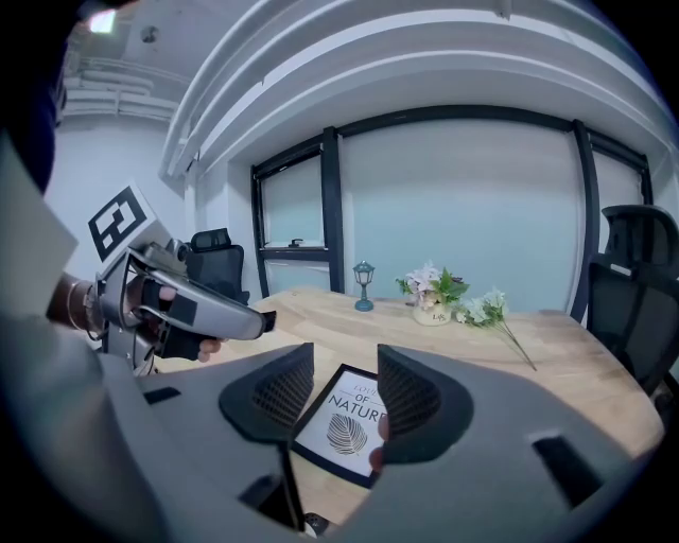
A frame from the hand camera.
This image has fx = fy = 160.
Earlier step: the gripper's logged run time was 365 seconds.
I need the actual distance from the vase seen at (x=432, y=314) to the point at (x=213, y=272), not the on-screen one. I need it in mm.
1442
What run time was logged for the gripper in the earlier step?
365 seconds
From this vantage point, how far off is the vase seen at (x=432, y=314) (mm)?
439
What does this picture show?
It shows a gripper over a wooden table with a framed print, a small lantern ornament and some flowers, in a room with office chairs and large windows.
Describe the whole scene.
A gripper reaches over a light wooden table towards a black-framed print, while a hand holds another grey gripper device at the left. Further back on the table are a small lantern-shaped ornament, a pot of flowers and a loose stem of white flowers. Behind the table are dark-framed windows, with black office chairs on either side.
